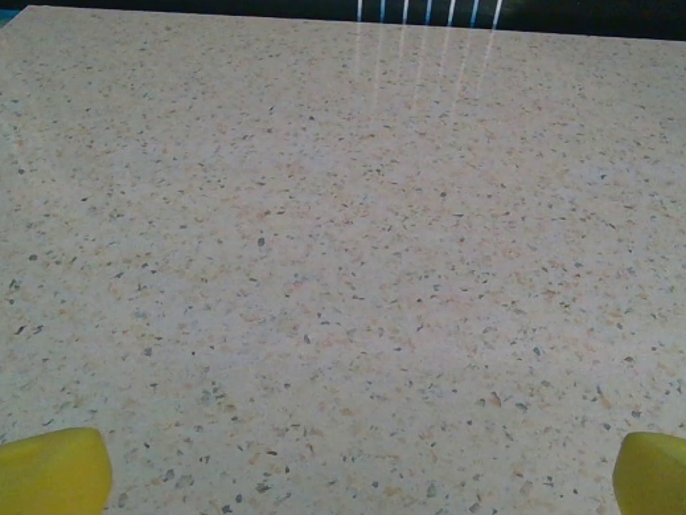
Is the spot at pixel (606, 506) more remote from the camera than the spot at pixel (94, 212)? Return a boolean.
False
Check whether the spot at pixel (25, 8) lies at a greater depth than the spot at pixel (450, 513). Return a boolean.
True
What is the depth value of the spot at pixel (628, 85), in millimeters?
349
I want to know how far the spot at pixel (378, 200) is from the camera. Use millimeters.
258
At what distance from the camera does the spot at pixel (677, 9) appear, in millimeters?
411
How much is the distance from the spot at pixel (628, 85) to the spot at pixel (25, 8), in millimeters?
455
